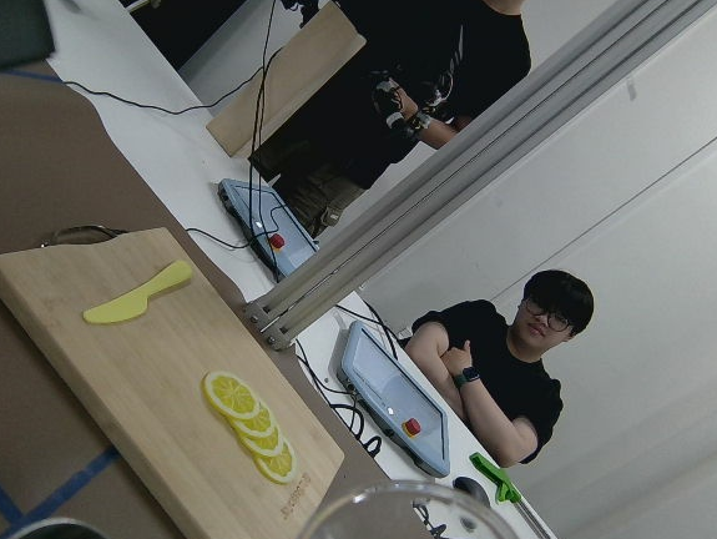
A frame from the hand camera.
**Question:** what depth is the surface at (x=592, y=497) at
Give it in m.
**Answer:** 2.43 meters.

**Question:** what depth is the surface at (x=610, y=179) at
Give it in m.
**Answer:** 2.37 meters.

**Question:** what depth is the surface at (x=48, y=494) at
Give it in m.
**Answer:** 0.36 meters.

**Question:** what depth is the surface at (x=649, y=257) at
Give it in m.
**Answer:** 2.40 meters.

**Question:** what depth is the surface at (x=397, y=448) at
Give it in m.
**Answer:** 1.02 meters.

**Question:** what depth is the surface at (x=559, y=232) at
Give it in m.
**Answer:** 2.45 meters.

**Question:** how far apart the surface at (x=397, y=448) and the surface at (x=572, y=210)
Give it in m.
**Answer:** 1.72 meters.

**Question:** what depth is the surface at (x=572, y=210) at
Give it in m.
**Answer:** 2.42 meters.

